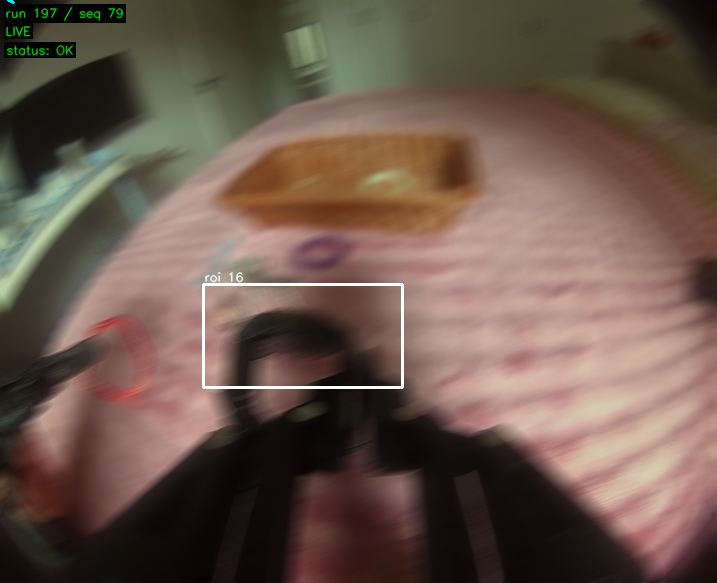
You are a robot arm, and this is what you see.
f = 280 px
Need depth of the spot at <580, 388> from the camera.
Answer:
0.137 meters
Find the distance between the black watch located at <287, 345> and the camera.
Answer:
0.114 meters
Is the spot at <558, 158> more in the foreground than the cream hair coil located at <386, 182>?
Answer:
nope
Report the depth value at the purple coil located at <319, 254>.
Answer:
0.274 meters
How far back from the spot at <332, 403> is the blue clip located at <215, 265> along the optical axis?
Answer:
0.209 meters
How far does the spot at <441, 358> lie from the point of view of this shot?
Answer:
0.179 meters
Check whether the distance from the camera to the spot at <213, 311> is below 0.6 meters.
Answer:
yep
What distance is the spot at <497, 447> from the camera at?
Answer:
0.061 meters
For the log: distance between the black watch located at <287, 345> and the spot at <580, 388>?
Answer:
0.193 meters
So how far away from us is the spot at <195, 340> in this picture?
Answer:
0.219 meters
